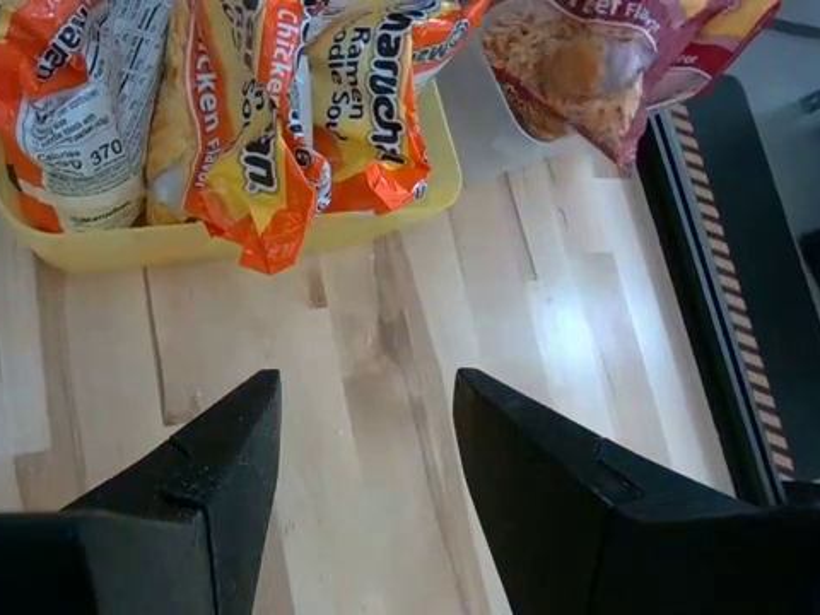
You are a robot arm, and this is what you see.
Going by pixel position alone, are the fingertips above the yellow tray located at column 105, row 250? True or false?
false
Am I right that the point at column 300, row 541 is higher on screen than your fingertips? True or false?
false
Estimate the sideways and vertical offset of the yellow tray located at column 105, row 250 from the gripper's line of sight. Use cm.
left: 9.2 centimetres and up: 0.5 centimetres
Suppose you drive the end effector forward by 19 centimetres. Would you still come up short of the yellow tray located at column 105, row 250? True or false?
false
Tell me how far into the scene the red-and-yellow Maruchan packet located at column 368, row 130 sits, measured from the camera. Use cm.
22.1 centimetres
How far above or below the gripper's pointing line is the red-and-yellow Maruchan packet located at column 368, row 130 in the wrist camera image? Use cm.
up: 4.4 centimetres
